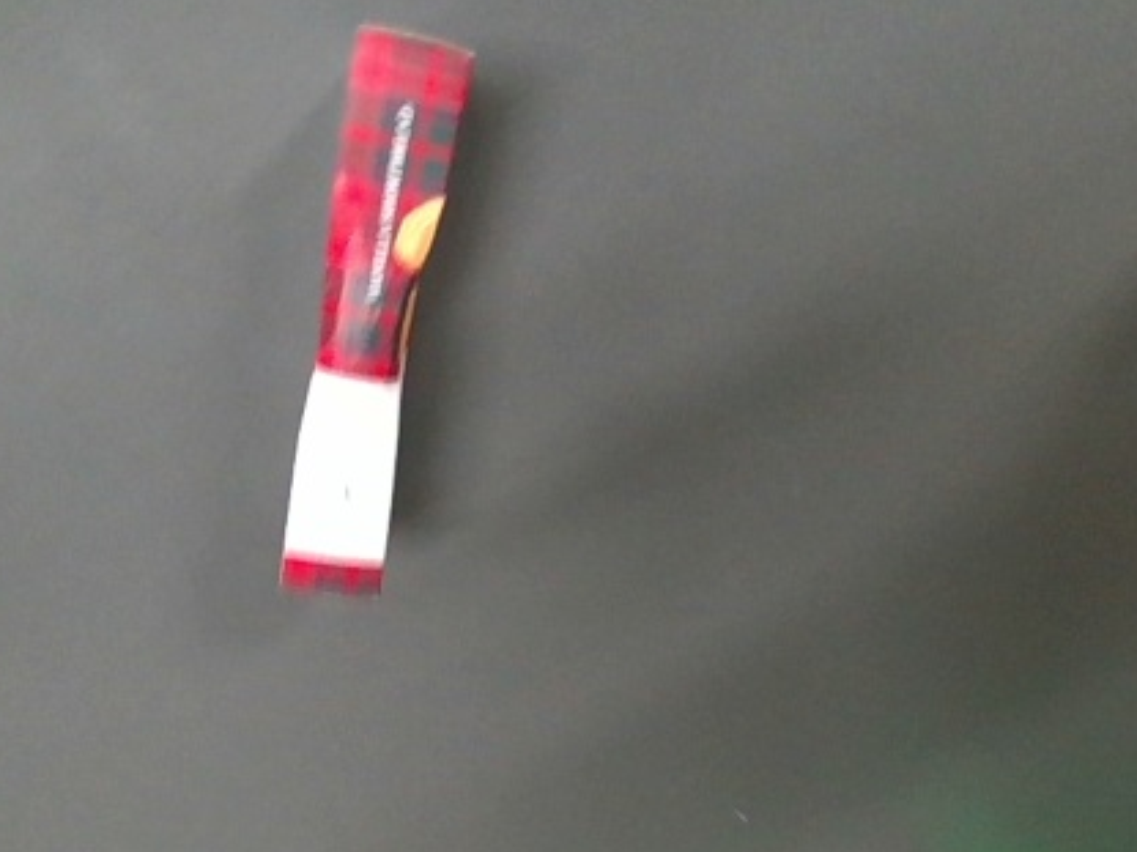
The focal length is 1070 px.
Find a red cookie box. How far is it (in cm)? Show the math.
Location: (373, 313)
Edge pixels: (317, 586), (417, 36)
Size in the image = √((417 − 317)² + (586 − 36)²) = 559 px
Physical size ≈ 20.8 cm
Distance = focal length × physical size ÷ size in the image = 1070 × 20.8 ÷ 559 = 39.8 cm
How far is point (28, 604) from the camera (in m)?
0.516
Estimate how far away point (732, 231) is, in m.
0.491
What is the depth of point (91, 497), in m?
0.500
